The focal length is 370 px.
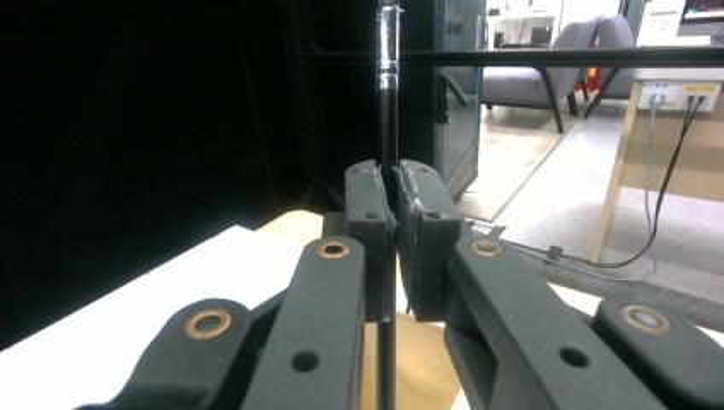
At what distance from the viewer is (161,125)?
1087 mm

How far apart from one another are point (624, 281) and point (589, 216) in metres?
0.505

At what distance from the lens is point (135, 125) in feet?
3.365

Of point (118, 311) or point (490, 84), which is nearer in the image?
point (118, 311)

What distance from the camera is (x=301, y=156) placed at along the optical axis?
1.600 metres

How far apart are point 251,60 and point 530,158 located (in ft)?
6.346

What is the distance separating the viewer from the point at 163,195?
1129mm

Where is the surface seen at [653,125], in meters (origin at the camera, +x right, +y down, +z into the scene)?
(0.900, -0.244, 1.136)

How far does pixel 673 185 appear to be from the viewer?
1162 millimetres

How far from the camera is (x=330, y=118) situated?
4.823 ft

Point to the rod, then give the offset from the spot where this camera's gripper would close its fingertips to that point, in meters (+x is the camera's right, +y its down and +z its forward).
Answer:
(388, 103), offset (-0.001, -0.036, -0.003)

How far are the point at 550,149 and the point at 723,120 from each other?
5.240 ft

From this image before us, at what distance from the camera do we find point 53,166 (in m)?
0.888

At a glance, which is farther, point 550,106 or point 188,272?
point 550,106

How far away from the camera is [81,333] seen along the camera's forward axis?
0.345 m

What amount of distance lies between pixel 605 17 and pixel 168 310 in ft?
11.995

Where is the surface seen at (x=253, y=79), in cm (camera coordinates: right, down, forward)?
(-38.3, -44.5, 131.8)

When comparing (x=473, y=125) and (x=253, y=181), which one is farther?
(x=473, y=125)
